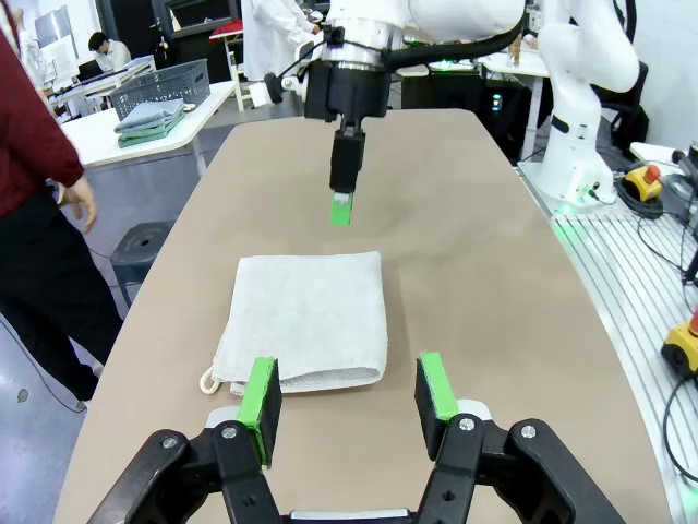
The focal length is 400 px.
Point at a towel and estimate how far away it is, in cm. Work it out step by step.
Location: (309, 311)
Edge pixels: (226, 325), (385, 321)
Apparent size = sqrt((385 - 226)^2 + (325 - 321)^2) = 159 px
True size: about 18.2 cm
Depth = focal length * true size / apparent size = 400 * 18.2 / 159 = 45.8 cm
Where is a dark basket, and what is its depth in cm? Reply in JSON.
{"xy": [185, 81], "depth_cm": 105.6}
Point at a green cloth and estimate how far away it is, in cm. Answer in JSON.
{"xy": [144, 135], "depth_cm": 95.3}
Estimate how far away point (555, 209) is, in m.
0.789
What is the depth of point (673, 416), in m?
0.413
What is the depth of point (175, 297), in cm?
48.6
